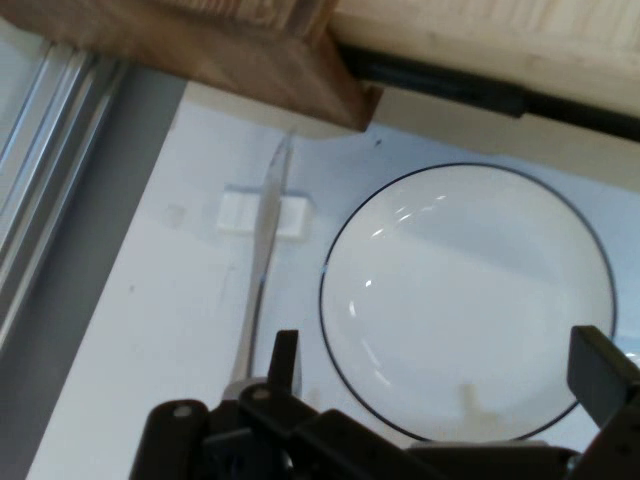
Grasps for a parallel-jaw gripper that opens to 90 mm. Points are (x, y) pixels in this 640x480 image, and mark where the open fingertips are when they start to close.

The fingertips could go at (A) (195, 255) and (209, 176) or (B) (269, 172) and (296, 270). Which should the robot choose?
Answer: B

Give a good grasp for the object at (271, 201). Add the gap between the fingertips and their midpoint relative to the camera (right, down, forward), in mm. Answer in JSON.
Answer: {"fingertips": [[259, 254], [273, 186]], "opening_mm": 56, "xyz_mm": [-42, -15, 472]}

